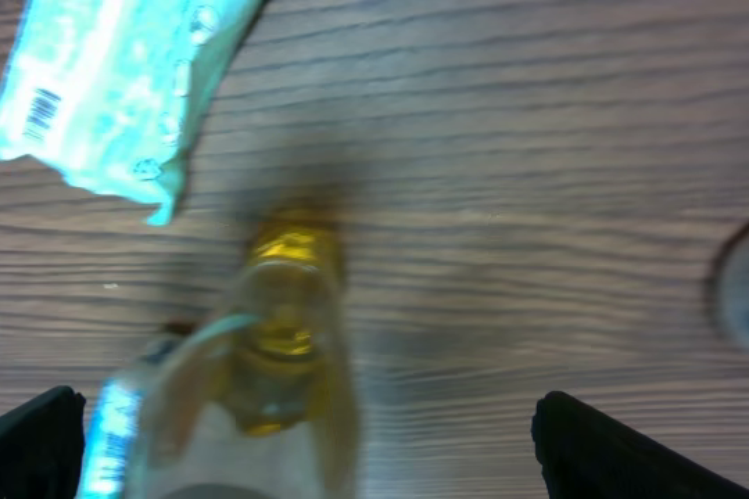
How far should I advance the hand so its fingertips are level with the small Kleenex tissue pack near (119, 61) in centimeters? Number only. 10.0
How far across, left or right, is the small Kleenex tissue pack from the jaws in centimeters? Number only. Count right as positive. -7.2
Check the wrist cam and decide if the hand goes up or down to aim at the small Kleenex tissue pack. up
